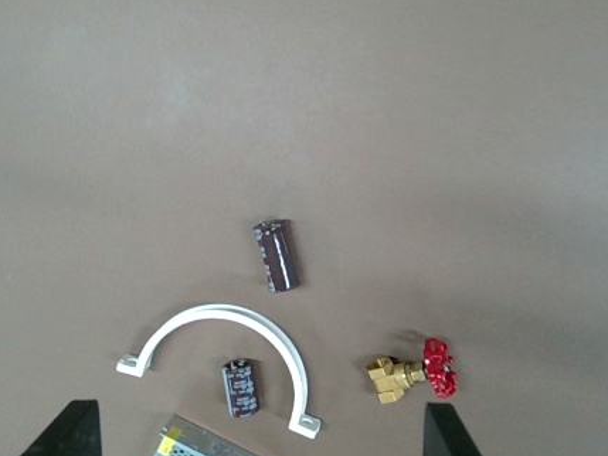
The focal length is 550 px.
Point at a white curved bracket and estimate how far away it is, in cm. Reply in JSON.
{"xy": [302, 424], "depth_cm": 50.7}
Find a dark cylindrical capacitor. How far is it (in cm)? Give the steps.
Position in the image: (271, 237)
Endpoints: (270, 222), (283, 291)
Span in pixels = √((283 − 270)² + (291 − 222)²) = 70 px
True span ≈ 6.3 cm
Distance = focal length × true span / span in pixels = 550 × 6.3 / 70 = 49.5 cm
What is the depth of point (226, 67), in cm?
49.1
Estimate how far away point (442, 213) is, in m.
0.49
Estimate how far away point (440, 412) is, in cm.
14.1
